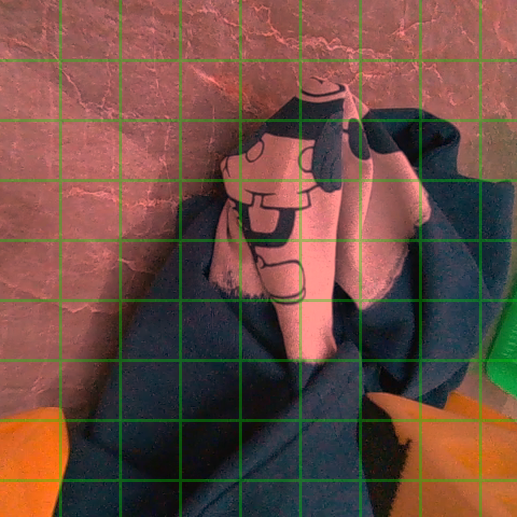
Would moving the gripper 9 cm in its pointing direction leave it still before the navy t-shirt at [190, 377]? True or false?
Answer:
false
